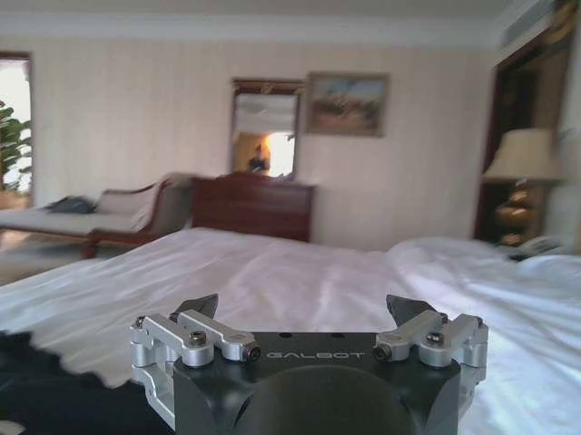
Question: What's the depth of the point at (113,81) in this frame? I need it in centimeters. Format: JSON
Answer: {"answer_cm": 374.6}

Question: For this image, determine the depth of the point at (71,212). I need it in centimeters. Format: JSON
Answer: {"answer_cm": 356.4}

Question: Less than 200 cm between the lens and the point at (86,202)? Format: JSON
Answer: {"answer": false}

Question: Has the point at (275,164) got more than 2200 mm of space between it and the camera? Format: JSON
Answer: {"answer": true}

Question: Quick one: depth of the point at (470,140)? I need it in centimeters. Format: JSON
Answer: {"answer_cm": 331.8}

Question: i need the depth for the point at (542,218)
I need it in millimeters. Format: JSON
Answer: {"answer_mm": 2263}

